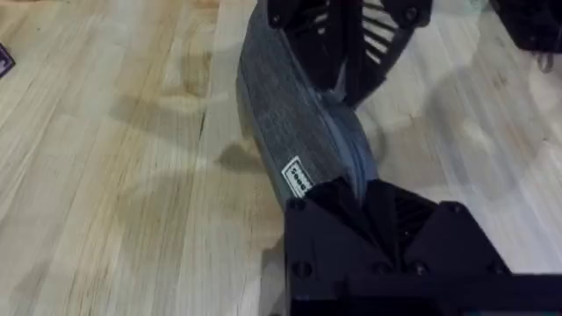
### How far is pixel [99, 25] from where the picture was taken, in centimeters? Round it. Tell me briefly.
From where the picture was taken, pixel [99, 25] is about 37 centimeters away.

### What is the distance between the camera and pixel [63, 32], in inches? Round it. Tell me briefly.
The distance between the lens and pixel [63, 32] is 14 inches.

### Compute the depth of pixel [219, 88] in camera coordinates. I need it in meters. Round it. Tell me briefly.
Pixel [219, 88] appears at a camera distance of 0.33 meters.

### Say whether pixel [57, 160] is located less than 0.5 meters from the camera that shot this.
yes

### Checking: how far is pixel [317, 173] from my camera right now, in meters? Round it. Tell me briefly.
From the viewpoint of this photo, pixel [317, 173] is 0.22 meters away.

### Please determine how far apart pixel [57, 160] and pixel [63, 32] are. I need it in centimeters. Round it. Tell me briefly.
distance from pixel [57, 160] to pixel [63, 32] is roughly 17 centimeters

